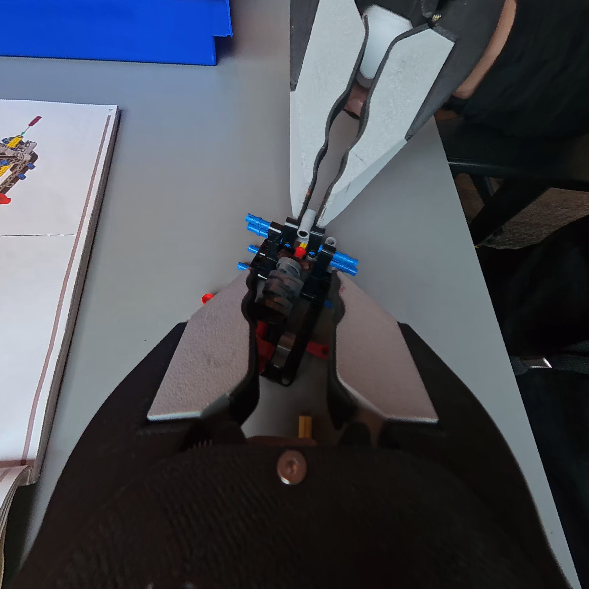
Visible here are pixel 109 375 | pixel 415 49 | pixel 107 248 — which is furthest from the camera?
pixel 107 248

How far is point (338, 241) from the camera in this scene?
0.194 metres

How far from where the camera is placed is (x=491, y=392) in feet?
0.534

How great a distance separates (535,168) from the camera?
276 mm

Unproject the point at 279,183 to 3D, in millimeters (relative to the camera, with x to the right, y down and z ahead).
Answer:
(-13, -93, 208)

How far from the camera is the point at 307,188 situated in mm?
136

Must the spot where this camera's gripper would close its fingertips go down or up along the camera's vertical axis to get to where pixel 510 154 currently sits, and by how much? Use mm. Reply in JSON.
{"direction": "up", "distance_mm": 143}

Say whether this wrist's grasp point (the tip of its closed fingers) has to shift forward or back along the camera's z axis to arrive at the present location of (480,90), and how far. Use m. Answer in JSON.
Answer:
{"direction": "forward", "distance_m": 0.067}

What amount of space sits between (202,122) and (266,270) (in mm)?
169

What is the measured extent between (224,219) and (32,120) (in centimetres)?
17.6

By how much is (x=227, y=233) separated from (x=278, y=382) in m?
0.113

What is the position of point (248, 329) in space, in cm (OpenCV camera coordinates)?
(-1.7, 1.3, 9.1)

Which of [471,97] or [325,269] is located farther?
[471,97]

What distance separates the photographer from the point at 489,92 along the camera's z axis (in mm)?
219

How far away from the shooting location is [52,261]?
0.515 feet

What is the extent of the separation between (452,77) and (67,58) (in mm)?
334

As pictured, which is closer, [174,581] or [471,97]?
[174,581]

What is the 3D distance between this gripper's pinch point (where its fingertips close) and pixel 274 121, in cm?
17.2

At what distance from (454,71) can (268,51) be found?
25.4 centimetres

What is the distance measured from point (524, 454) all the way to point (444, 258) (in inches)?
5.37

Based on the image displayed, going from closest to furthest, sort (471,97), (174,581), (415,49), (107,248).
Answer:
(174,581) → (415,49) → (107,248) → (471,97)

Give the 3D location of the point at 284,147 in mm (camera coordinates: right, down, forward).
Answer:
(-9, -134, 225)

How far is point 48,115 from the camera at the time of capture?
0.660 ft

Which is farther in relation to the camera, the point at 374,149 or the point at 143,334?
the point at 143,334

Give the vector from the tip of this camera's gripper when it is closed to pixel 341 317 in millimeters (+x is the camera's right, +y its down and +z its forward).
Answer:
(19, 24, -55)

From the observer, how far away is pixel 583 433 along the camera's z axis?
15.4cm

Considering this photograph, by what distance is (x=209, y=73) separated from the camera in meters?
0.251
